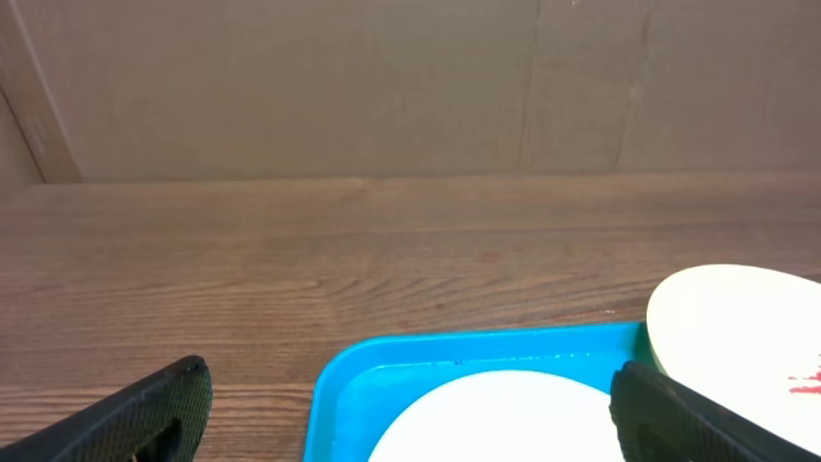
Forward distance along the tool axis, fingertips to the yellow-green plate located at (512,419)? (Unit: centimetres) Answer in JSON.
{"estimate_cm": 10.9}

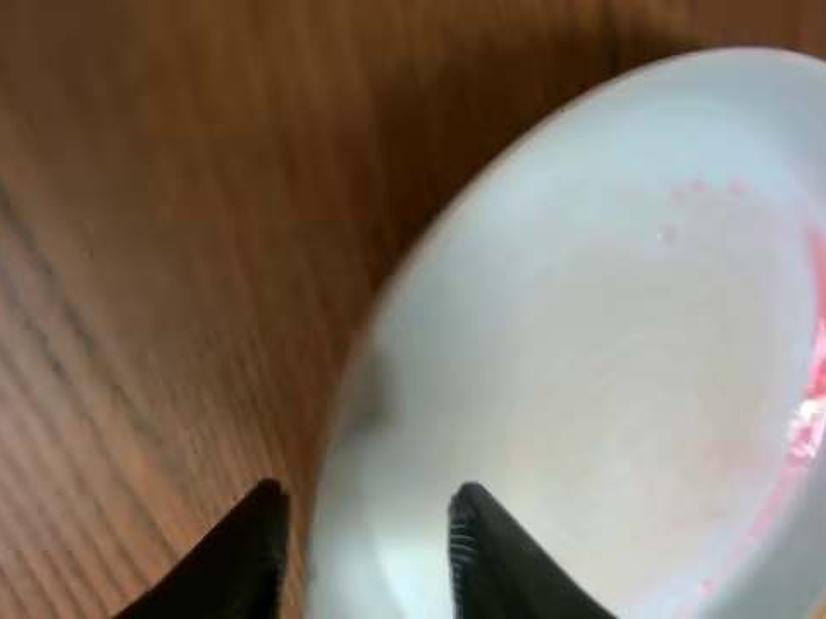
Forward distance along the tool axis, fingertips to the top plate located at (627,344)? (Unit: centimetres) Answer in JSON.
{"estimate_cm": 7.5}

